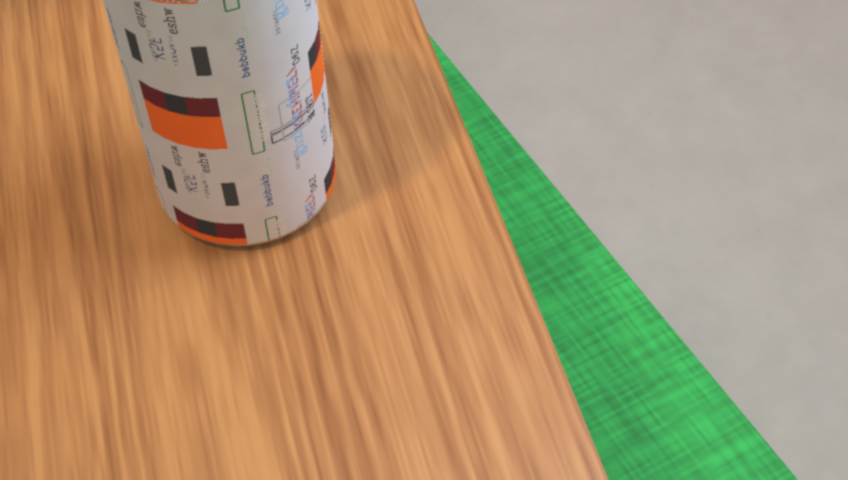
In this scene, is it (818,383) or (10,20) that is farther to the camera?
(818,383)

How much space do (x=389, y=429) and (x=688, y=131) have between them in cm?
141.4

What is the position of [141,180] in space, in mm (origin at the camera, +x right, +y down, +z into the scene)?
(-106, -22, 483)

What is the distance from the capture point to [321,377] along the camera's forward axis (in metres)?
0.427

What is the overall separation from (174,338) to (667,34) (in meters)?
1.548

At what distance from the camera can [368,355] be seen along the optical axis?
1.416ft

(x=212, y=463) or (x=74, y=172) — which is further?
(x=74, y=172)

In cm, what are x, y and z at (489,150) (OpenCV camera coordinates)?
(3.8, -5.2, 74.1)

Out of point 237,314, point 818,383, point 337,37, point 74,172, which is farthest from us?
point 818,383

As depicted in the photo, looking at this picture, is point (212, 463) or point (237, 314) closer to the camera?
point (212, 463)

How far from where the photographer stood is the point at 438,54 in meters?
0.792

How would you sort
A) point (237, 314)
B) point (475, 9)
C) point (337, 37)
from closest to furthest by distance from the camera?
point (237, 314) → point (337, 37) → point (475, 9)

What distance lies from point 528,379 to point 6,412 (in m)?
0.172

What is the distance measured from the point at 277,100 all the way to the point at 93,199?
10.6 cm

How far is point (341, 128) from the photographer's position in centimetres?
49.8

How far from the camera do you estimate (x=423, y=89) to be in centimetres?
51.0

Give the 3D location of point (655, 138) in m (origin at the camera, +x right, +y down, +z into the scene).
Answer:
(0.316, -0.139, 1.755)

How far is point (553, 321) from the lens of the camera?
66.5cm

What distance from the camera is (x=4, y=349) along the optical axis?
17.19 inches

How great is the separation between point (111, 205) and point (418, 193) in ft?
0.373

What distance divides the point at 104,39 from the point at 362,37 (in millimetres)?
107

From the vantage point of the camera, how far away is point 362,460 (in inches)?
16.02

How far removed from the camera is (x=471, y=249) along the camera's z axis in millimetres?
459
